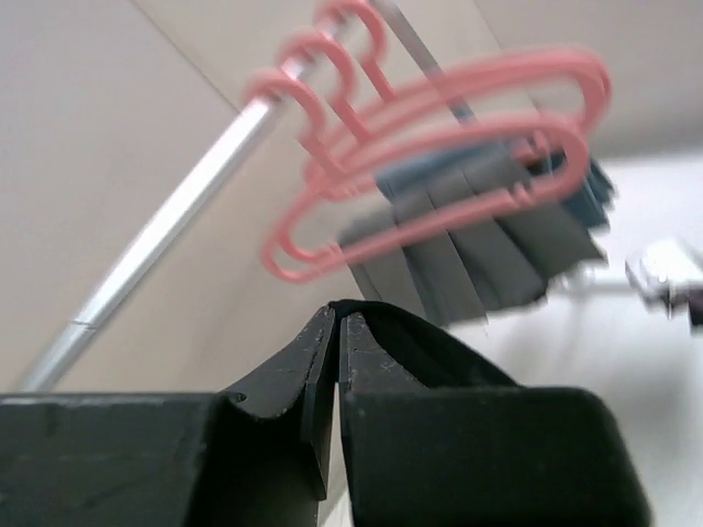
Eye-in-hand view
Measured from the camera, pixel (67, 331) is 28.4 centimetres away.
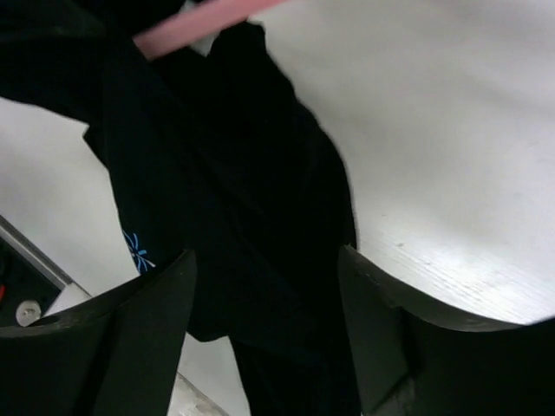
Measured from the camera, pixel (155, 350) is 9.9 centimetres away.
